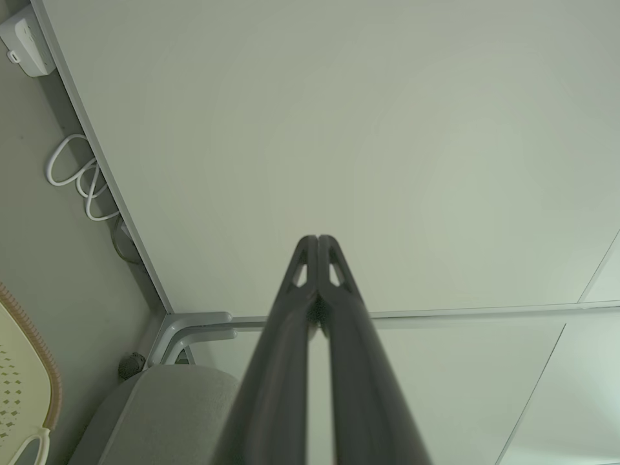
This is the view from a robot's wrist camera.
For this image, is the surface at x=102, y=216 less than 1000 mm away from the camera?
yes

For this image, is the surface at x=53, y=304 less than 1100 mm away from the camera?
yes

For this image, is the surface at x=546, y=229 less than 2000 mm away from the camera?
yes

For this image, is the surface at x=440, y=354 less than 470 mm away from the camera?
no

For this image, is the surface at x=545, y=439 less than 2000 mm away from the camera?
yes

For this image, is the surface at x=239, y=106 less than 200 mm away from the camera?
no

